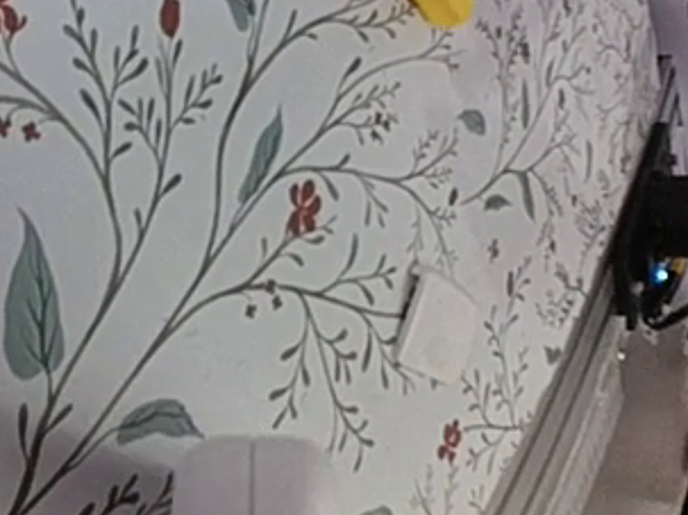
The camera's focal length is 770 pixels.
Need to know the nearer one: pixel (668,110) or pixel (387,114).
1: pixel (668,110)
2: pixel (387,114)
Answer: 2
How far is pixel (187,309) from me, looking through this camera?
1: 26.5 centimeters
2: 7.5 centimeters
3: 17.4 centimeters
4: 11.5 centimeters
Answer: 3
How far away from the viewer does pixel (634,166) sit?
1: 27.8 centimeters
2: 54.8 centimeters
Answer: 2
